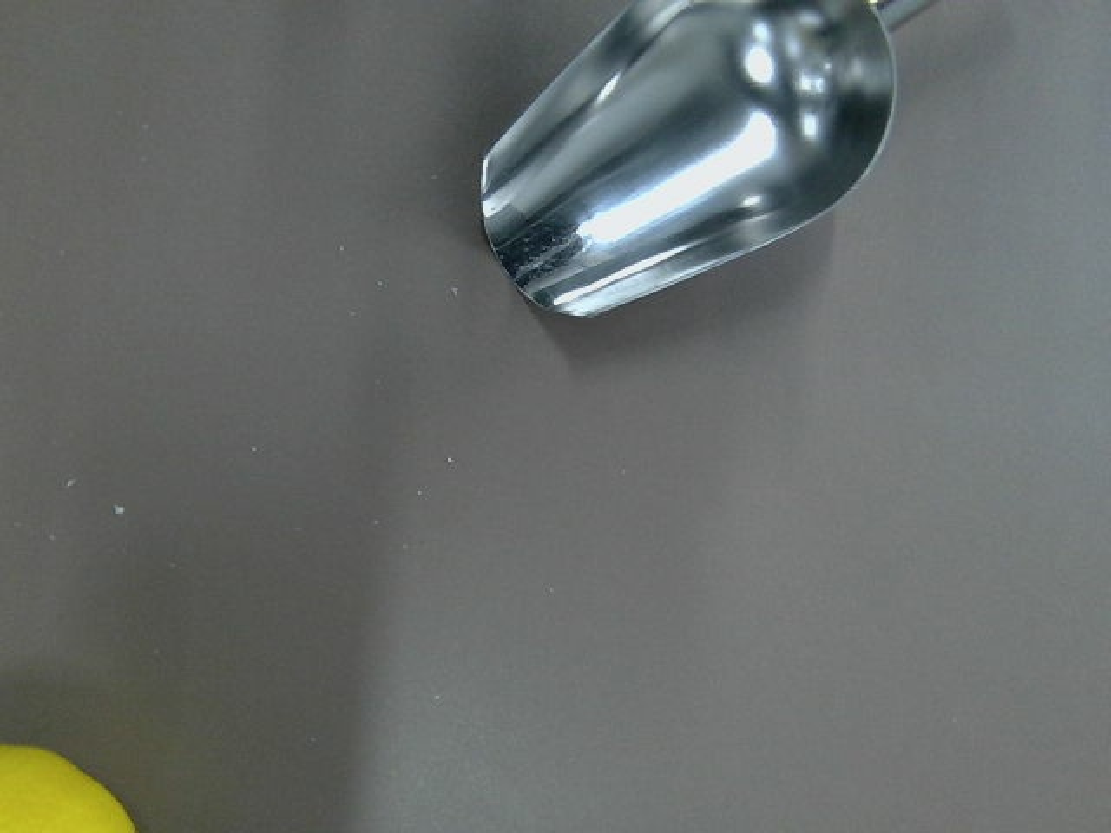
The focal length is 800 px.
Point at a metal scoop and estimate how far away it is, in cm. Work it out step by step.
Pixel: (712, 125)
Edge pixels: (484, 213), (889, 44)
Size in the image = √((889 - 484)² + (213 - 44)²) = 439 px
Physical size ≈ 14.8 cm
Depth = focal length · physical size / size in the image = 800 · 14.8 / 439 = 27.0 cm
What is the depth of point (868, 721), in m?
0.311
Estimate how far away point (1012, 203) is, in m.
0.319
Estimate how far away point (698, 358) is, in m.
0.308
